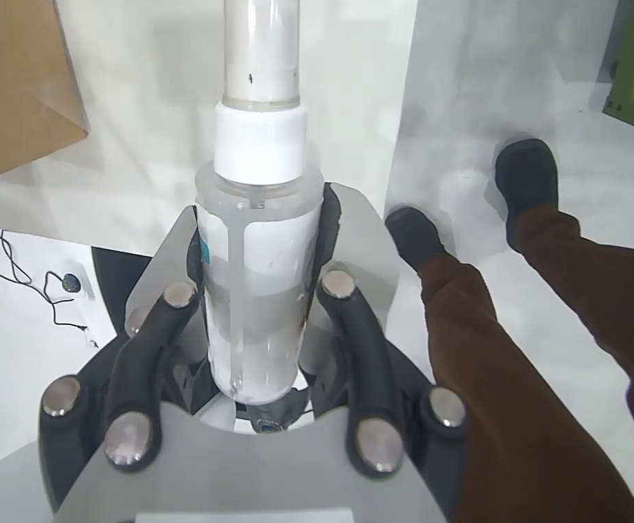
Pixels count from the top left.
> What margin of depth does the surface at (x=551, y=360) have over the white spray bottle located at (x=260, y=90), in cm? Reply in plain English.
The gap is 97.0 cm.
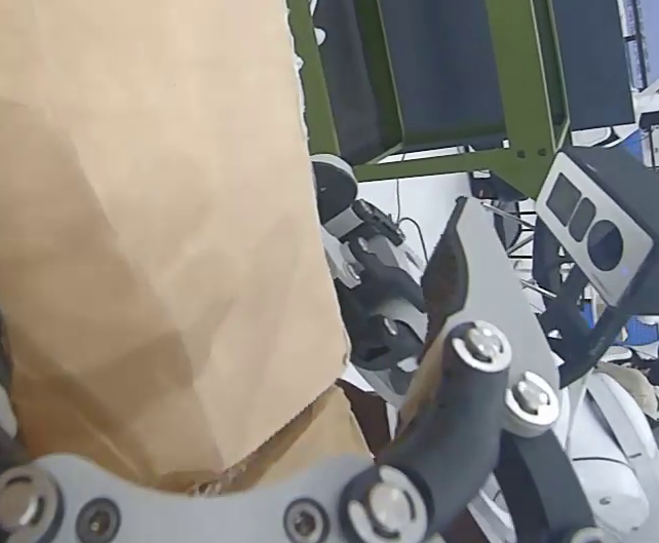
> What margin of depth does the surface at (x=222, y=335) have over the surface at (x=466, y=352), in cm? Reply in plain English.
The gap is 5.7 cm.
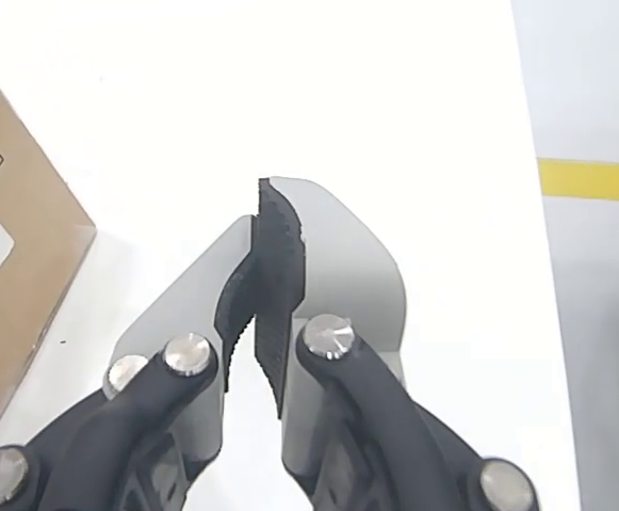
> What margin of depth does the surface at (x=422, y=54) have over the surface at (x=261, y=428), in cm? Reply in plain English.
The gap is 14.0 cm.
